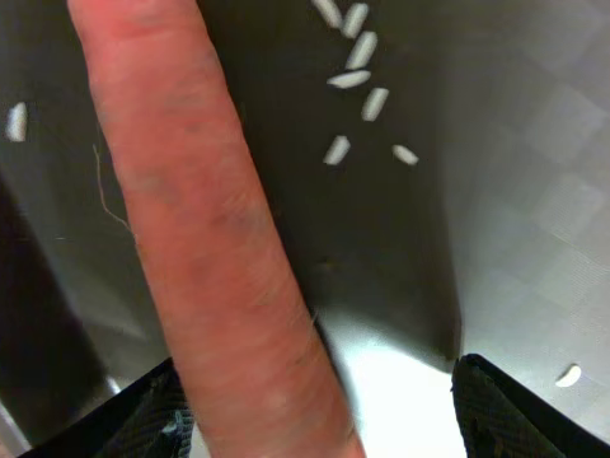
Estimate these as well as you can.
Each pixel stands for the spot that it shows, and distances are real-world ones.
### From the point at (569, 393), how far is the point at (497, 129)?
7.2 centimetres.

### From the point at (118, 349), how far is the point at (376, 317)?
5.7 centimetres.

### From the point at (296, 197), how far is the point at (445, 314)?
4.3 centimetres.

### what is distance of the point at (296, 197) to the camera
8.2 centimetres.

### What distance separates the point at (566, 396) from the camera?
10.0 centimetres.

